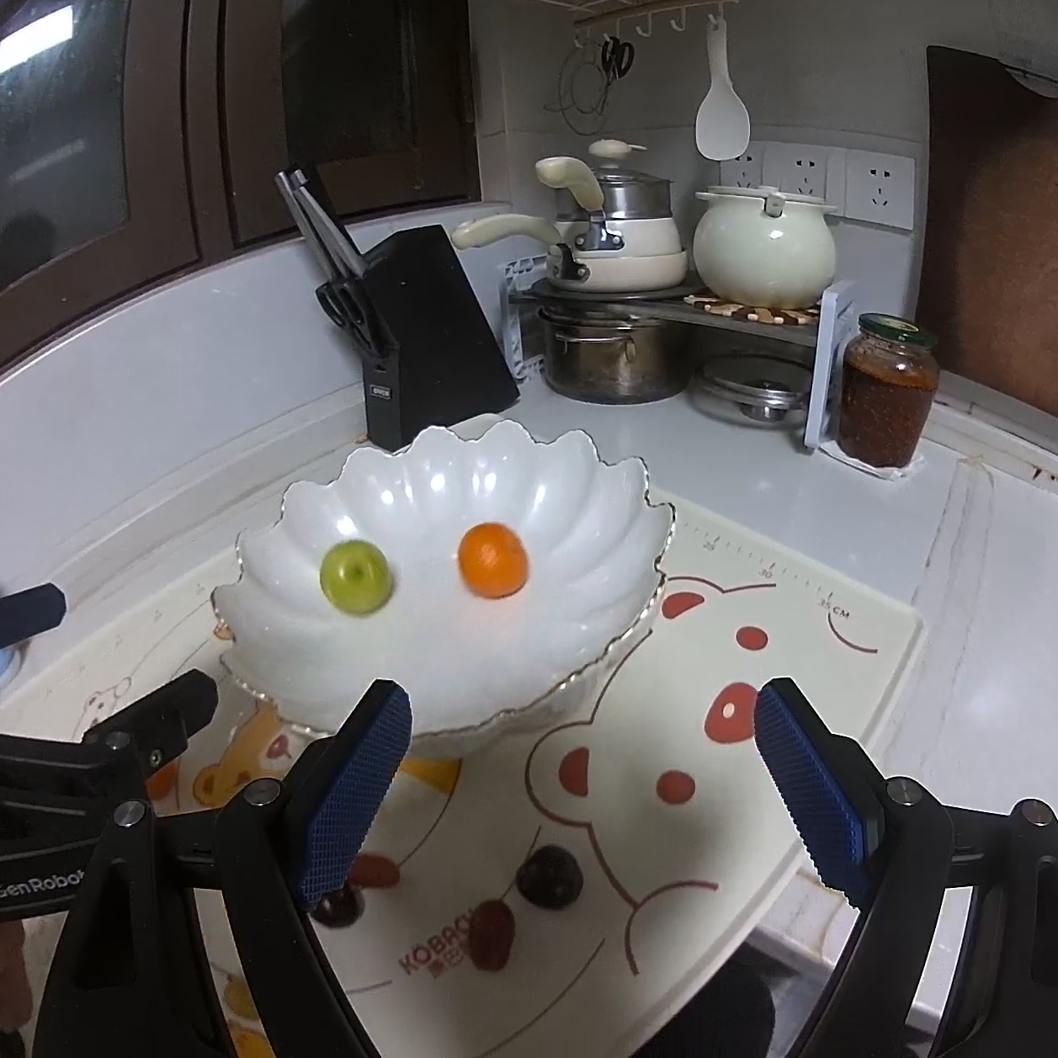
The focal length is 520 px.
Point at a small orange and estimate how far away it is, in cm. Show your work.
Position in the image: (491, 558)
Edges: (480, 525), (504, 596)
Size in the image = √((504 - 480)² + (596 - 525)²) = 75 px
Real size ≈ 4.9 cm
Depth = focal length × real size / size in the image = 520 × 4.9 / 75 = 34.0 cm
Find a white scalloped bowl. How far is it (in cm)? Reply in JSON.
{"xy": [482, 668], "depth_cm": 29.2}
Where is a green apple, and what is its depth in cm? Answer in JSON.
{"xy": [356, 576], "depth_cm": 31.5}
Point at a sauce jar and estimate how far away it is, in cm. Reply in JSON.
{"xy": [890, 380], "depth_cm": 40.6}
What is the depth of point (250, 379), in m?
0.456
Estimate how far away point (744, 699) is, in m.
0.272
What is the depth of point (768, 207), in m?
0.402
